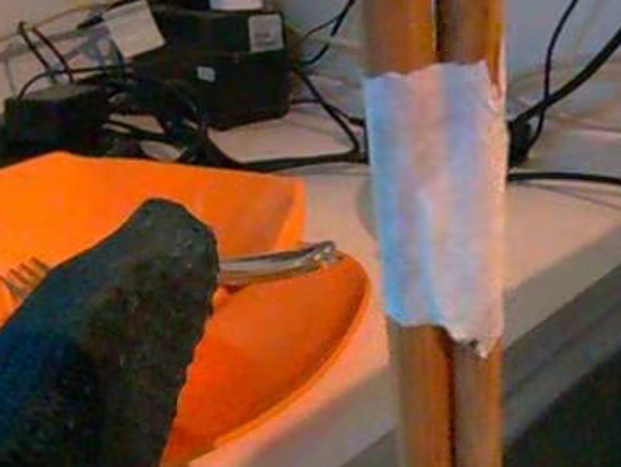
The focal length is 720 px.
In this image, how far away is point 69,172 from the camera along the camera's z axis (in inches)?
16.05

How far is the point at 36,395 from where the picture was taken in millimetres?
66

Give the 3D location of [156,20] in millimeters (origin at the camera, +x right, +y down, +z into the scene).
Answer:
(-148, -208, 697)

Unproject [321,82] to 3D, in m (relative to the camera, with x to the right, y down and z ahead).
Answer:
(0.011, -0.152, 0.706)

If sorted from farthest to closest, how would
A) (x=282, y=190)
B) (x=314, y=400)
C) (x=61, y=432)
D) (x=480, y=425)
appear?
(x=282, y=190)
(x=314, y=400)
(x=480, y=425)
(x=61, y=432)

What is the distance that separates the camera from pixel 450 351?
86mm

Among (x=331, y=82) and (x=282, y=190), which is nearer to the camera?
(x=282, y=190)

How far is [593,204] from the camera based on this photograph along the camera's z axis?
1.549 ft

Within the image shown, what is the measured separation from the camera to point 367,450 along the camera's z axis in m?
0.266

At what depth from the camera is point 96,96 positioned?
560 mm

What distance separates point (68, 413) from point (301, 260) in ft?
0.636

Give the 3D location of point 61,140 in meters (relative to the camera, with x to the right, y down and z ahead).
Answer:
(-0.176, -0.068, 0.528)

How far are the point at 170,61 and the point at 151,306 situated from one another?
64.5 centimetres

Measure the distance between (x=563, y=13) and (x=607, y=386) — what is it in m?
0.289

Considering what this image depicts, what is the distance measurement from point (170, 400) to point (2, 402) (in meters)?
0.027

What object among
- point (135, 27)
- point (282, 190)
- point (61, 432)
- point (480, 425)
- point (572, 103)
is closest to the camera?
point (61, 432)

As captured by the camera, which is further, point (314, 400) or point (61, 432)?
point (314, 400)

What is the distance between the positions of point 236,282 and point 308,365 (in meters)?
0.063

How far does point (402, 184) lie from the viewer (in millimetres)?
77

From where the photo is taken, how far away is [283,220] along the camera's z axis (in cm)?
31.8

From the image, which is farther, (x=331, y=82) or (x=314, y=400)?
(x=331, y=82)

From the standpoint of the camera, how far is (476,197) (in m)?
0.077
